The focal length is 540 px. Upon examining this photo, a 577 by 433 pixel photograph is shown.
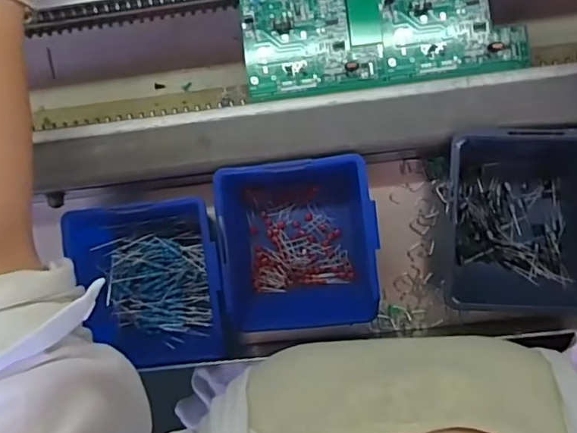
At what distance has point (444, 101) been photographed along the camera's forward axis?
40.6cm

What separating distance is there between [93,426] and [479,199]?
0.34 meters

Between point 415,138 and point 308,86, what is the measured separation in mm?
94

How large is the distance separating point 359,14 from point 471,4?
0.288 ft

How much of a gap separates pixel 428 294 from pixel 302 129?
0.18 meters

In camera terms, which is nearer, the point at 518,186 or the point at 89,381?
the point at 89,381

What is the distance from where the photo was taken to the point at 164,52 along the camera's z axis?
22.93 inches

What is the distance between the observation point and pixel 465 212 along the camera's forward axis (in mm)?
453

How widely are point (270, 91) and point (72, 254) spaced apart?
209mm

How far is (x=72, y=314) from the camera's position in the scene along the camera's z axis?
292 millimetres

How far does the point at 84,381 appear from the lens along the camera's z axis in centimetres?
29.6

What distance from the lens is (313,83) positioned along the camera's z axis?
43.2 cm

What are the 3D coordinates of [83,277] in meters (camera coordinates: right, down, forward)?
(-0.172, 0.051, 0.453)

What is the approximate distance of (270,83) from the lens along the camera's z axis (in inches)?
17.12

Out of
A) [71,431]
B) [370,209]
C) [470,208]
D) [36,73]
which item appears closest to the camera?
[71,431]

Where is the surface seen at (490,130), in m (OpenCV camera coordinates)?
(0.153, -0.065, 0.406)

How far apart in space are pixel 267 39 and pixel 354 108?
3.65 inches

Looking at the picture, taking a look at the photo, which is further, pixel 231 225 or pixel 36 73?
pixel 36 73

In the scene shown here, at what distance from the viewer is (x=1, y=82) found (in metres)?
0.37

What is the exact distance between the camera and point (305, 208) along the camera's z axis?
1.552 ft

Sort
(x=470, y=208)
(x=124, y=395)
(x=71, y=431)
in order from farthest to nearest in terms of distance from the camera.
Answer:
(x=470, y=208) → (x=124, y=395) → (x=71, y=431)

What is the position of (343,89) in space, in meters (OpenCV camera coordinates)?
(0.044, -0.102, 0.430)

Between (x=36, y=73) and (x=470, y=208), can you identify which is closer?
(x=470, y=208)
